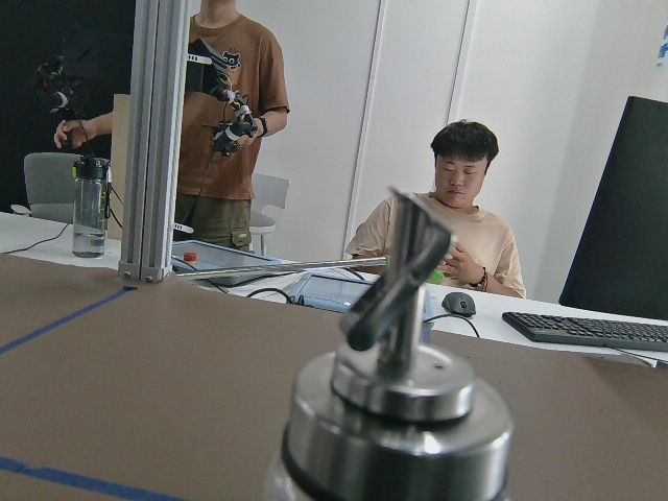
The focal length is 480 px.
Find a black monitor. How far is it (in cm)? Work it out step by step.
Pixel: (618, 276)
Opposite edges: (613, 312), (643, 98)
Apparent span = sqrt((643 - 613)^2 + (312 - 98)^2) = 216 px
Physical span ≈ 31.9 cm
Distance = focal length * physical span / apparent span = 480 * 31.9 / 216 = 70.9 cm
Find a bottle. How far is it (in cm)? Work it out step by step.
Pixel: (91, 193)
Opposite edges: (89, 257), (92, 157)
Apparent span = sqrt((92 - 89)^2 + (257 - 157)^2) = 100 px
Physical span ≈ 23.6 cm
Distance = focal length * physical span / apparent span = 480 * 23.6 / 100 = 113.3 cm
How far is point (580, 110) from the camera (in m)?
2.36
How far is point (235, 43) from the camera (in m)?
1.72
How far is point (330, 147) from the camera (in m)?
2.54
